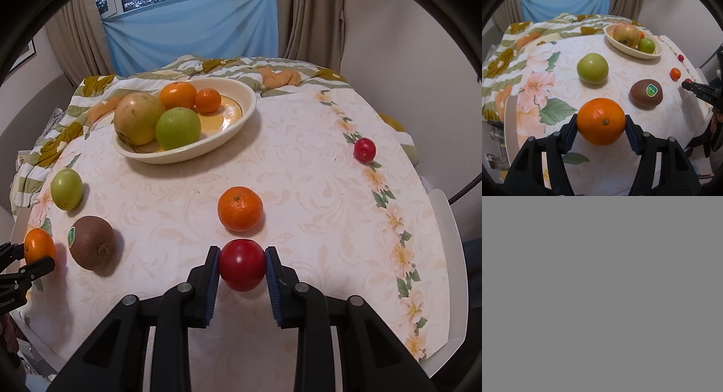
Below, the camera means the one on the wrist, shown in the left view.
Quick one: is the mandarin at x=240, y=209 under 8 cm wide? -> yep
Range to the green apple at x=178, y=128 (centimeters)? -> It's about 17.0 cm away.
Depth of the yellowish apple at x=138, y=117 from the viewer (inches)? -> Depth: 6.5 in.
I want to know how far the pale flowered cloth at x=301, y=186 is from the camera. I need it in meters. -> Estimated at 0.177 m.
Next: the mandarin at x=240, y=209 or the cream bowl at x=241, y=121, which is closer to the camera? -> The mandarin, I think.
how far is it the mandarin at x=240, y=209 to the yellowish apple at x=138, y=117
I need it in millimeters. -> About 155 mm.
